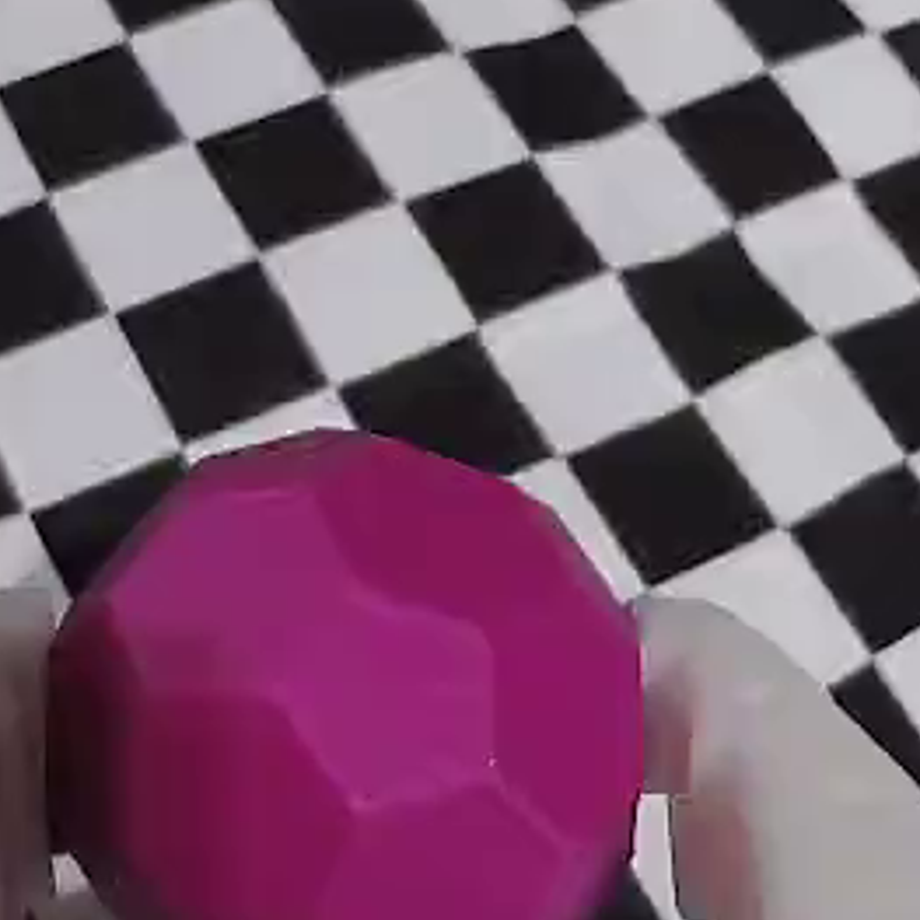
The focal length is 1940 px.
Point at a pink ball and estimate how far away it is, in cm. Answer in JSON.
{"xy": [351, 676], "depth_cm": 10.8}
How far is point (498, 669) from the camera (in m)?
0.110
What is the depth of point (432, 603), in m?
0.111
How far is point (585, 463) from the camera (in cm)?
23.1
